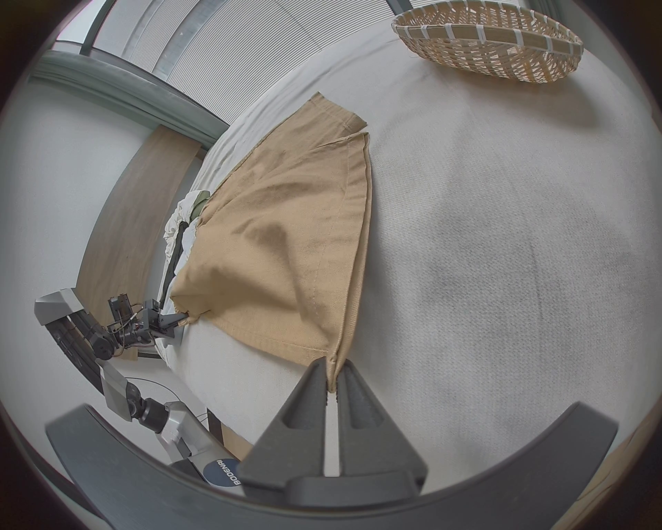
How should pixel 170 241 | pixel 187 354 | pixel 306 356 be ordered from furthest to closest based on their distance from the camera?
pixel 170 241 → pixel 187 354 → pixel 306 356

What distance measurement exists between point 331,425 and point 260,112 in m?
0.817

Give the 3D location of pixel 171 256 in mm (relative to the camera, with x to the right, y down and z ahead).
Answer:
(-623, -36, 558)

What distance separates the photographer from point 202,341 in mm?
290

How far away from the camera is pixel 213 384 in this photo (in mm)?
236

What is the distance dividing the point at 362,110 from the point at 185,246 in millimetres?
571

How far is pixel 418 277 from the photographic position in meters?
0.114

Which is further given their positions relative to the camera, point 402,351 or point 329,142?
point 329,142

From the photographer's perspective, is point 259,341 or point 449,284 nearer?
point 449,284

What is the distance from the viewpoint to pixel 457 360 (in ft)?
0.285

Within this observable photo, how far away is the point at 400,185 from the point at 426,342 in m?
0.122

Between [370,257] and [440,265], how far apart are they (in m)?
0.052

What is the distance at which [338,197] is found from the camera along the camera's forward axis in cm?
15.2

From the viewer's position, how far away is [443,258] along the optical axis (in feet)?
0.348

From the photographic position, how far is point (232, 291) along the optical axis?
0.193 m

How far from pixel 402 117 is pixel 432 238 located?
0.495 ft

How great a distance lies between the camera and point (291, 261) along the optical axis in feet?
0.469

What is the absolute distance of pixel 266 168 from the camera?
0.273 m

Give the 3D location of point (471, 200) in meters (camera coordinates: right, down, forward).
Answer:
(0.099, -0.045, 0.101)

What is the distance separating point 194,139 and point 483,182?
5.583ft

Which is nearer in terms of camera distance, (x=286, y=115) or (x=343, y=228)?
(x=343, y=228)

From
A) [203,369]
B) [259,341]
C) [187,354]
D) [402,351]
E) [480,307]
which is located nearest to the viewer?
[480,307]

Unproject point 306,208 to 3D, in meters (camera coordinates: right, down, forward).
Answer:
(-0.021, -0.051, 0.157)
